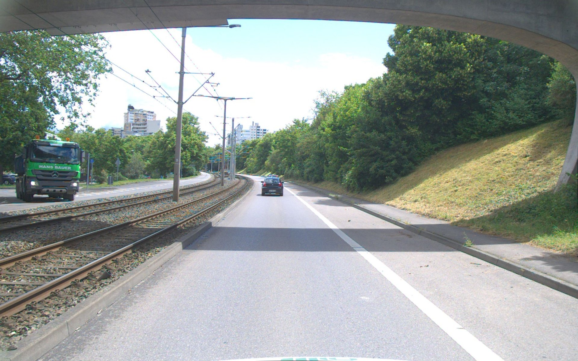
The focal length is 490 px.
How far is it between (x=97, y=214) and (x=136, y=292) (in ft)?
41.4

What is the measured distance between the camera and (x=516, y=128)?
94.7 feet

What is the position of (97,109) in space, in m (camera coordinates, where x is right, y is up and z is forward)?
(-11.90, 3.95, 29.43)

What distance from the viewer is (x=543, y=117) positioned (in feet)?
93.4

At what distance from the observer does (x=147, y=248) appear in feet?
36.7

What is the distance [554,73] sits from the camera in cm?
2439

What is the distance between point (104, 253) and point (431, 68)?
24.7 metres

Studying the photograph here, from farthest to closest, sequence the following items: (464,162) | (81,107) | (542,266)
(81,107) > (464,162) > (542,266)

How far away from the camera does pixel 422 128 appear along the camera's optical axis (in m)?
32.2

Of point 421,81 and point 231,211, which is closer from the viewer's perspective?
point 231,211

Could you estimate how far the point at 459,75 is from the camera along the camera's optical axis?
2956cm

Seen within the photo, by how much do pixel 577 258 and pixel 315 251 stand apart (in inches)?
198

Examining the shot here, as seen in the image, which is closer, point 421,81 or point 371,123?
point 421,81

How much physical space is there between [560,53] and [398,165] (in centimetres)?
1535

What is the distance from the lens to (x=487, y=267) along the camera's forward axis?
8.87 m

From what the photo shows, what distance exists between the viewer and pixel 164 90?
27977 millimetres

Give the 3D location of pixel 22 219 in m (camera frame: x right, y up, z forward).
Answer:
(-8.75, -1.28, 15.68)

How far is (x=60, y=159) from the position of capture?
2588cm

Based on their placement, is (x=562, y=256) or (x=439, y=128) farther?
(x=439, y=128)

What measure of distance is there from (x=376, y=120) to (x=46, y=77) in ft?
65.4

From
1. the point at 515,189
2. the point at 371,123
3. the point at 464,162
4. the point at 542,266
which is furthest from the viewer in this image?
the point at 371,123

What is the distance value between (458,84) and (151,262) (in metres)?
26.6

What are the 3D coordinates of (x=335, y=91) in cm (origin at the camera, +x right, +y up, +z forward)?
(607, 1194, 7038)
